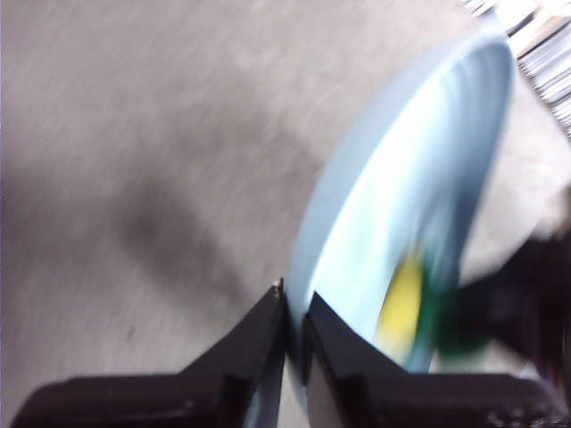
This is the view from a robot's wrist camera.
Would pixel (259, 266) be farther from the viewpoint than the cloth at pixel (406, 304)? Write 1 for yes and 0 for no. 1
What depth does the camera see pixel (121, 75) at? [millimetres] approximately 335 millimetres
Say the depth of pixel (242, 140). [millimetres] approximately 375 millimetres
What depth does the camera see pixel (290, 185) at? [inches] approximately 15.1 inches
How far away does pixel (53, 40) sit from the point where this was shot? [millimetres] approximately 316 millimetres
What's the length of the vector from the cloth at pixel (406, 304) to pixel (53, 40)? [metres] approximately 0.323 metres
